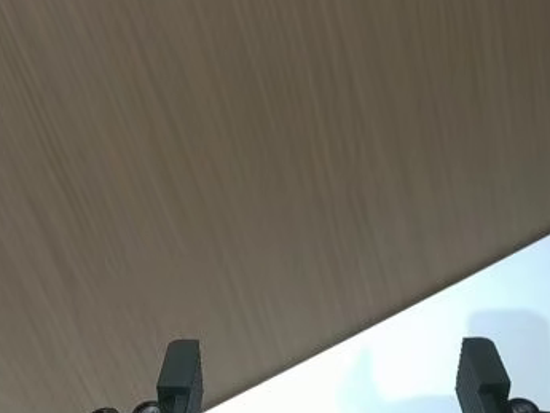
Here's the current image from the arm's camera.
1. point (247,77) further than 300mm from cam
Yes.
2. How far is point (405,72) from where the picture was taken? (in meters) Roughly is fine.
Around 0.43m.
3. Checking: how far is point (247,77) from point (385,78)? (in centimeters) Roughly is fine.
Around 10cm.
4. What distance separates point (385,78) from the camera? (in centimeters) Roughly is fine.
Around 42cm.
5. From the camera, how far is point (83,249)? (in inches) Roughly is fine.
Around 15in.
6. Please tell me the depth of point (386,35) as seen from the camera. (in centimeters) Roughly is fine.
Around 41cm.
